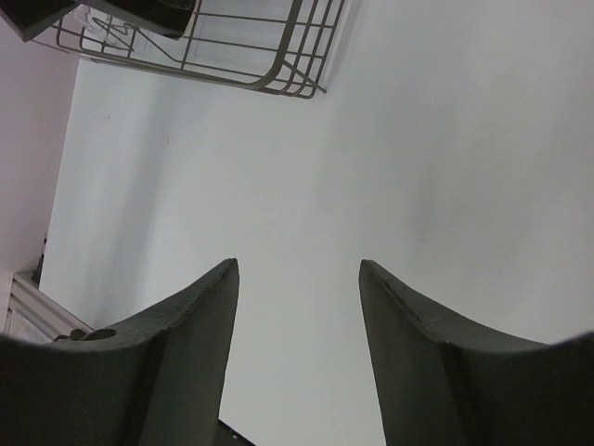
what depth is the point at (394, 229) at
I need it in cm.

34.2 cm

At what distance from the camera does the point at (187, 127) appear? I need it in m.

0.471 m

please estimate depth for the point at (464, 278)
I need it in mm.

313 mm

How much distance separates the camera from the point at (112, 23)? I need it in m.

0.487 m

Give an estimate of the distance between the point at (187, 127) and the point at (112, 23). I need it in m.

0.182 m

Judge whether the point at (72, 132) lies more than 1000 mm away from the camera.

No

